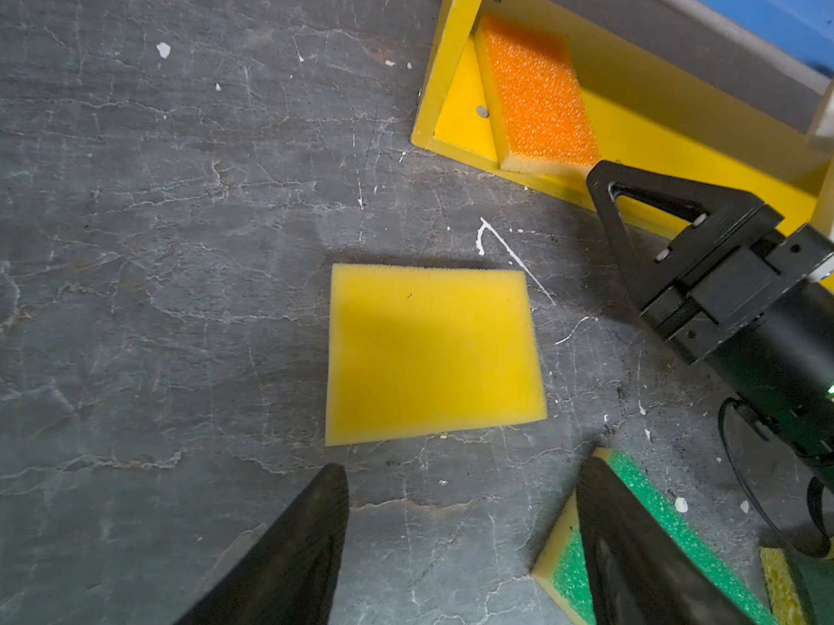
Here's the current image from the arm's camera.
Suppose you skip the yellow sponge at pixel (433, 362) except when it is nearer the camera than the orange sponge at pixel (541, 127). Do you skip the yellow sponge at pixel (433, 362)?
no
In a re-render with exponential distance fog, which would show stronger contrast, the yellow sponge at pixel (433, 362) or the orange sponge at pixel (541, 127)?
the yellow sponge
